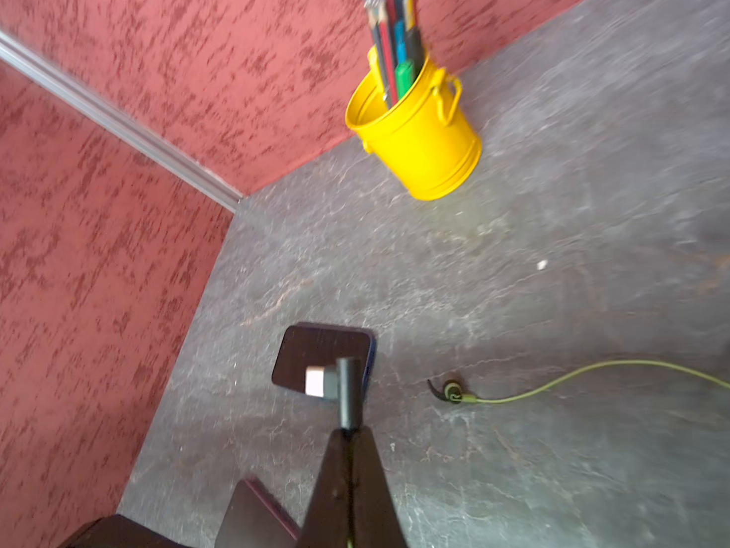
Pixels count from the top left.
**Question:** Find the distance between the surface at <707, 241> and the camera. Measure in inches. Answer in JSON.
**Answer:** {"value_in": 8.4}

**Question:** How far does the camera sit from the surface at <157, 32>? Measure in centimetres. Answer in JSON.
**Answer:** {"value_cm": 47.8}

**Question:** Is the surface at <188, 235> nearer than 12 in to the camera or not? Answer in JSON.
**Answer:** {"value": false}

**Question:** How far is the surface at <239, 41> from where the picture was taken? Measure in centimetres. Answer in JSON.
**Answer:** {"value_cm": 47.0}

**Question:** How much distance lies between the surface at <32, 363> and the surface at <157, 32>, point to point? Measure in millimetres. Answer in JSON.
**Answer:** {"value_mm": 536}

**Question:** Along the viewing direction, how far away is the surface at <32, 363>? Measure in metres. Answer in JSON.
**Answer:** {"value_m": 0.521}

